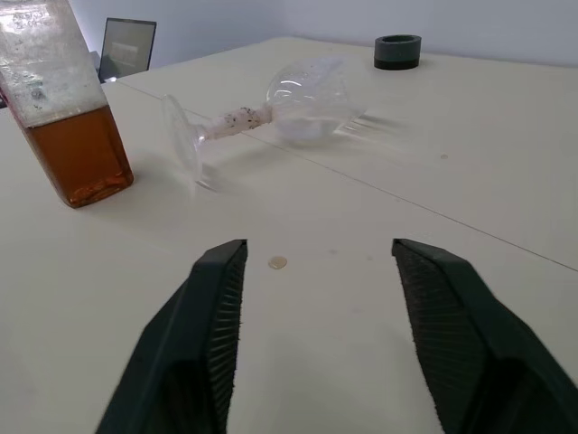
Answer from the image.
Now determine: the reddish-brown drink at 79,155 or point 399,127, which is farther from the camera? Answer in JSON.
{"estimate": "point 399,127"}
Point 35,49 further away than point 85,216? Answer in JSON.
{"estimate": false}
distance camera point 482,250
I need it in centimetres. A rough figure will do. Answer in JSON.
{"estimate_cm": 19}
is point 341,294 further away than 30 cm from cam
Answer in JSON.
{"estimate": false}
